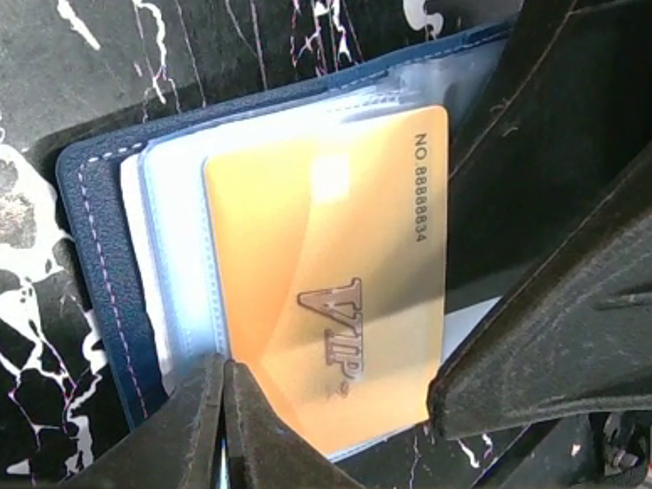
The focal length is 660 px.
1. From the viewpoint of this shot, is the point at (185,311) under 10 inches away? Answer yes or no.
Yes
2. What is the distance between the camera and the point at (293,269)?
5.5 inches
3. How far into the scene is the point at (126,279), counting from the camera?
5.0 inches
